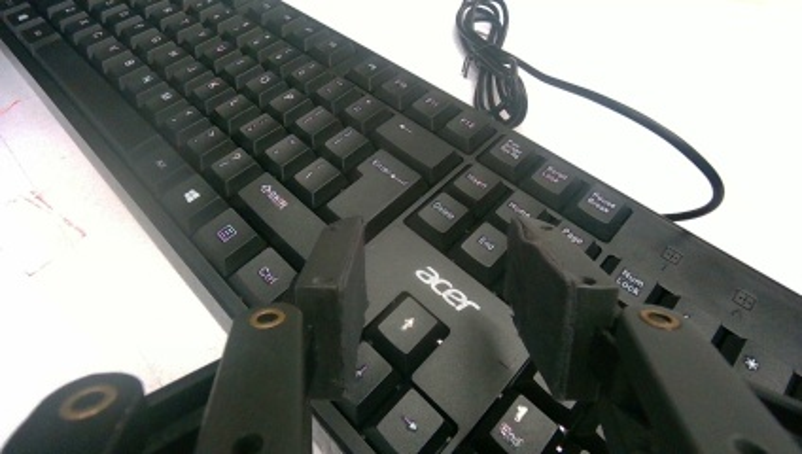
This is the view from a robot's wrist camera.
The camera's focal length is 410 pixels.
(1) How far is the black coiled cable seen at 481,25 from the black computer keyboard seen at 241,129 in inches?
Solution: approximately 6.5 in
